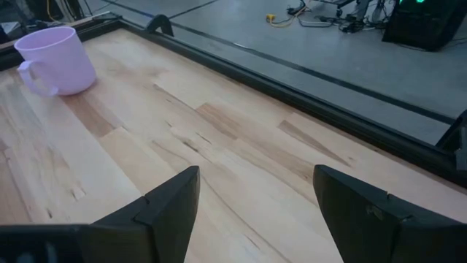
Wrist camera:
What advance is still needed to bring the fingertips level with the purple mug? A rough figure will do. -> 28 cm
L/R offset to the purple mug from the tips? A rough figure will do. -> 29 cm left
